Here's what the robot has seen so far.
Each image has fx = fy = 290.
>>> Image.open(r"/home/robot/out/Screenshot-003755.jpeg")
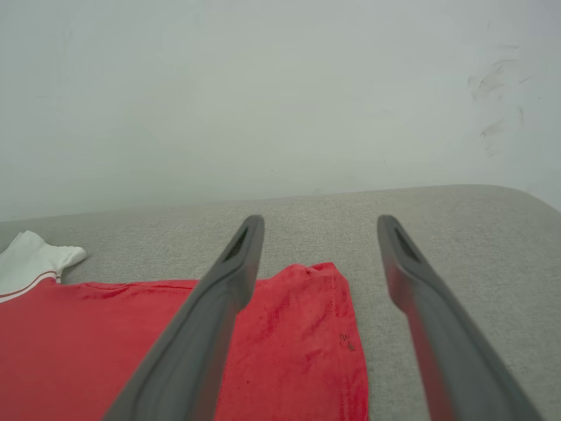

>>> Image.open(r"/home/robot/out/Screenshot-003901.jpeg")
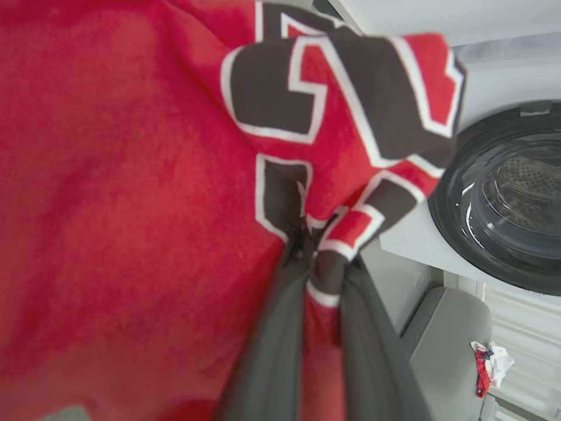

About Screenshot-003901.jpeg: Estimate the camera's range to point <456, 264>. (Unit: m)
0.735 m
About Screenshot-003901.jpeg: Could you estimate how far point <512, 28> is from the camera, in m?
0.511 m
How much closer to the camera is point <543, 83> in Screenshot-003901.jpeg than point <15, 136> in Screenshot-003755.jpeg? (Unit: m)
0.187 m
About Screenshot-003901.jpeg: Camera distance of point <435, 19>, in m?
0.564 m
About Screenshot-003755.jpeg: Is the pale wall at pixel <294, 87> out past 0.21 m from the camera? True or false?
true
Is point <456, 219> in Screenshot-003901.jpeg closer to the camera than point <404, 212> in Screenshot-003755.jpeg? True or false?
false
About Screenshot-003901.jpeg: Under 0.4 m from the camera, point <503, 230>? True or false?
false
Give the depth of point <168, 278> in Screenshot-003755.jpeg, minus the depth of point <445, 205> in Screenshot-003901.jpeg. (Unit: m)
-0.335 m
